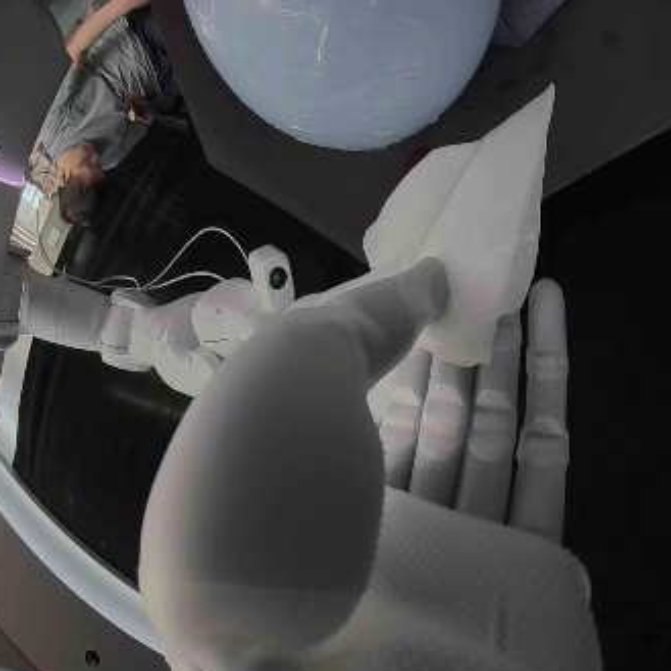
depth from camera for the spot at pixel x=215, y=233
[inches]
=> 42.7
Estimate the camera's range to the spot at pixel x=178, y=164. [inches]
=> 42.2
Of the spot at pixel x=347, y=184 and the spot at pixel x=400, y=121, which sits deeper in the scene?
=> spot at pixel x=347, y=184
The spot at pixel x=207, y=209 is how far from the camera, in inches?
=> 42.5
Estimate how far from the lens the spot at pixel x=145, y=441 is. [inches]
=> 40.4
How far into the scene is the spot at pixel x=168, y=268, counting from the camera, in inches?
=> 41.2
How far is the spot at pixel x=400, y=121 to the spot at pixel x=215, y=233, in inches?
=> 44.1
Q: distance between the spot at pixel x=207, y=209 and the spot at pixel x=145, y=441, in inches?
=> 33.6
